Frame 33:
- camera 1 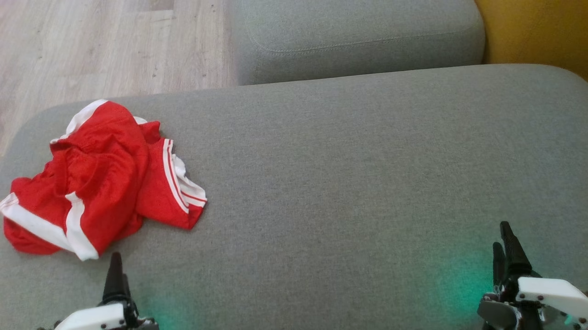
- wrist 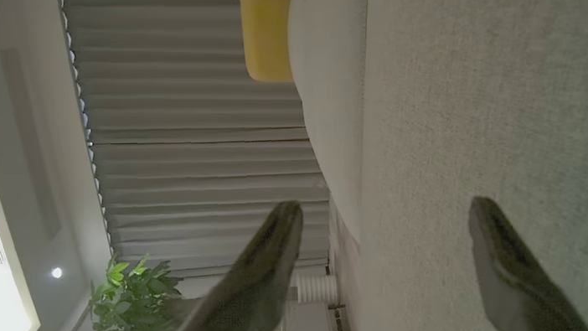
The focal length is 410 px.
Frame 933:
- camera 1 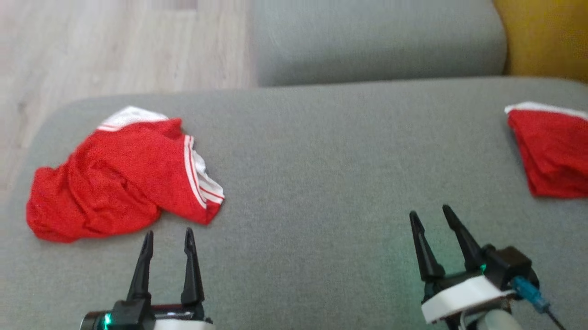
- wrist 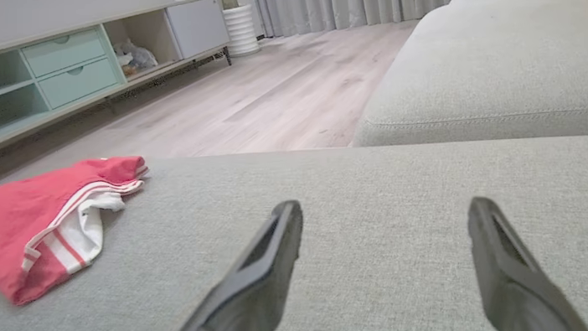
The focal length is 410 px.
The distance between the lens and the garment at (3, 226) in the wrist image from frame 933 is 0.39m.
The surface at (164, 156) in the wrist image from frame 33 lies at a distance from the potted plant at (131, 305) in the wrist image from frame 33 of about 1.27m.
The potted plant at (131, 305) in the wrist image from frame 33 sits 3.39m from the camera.
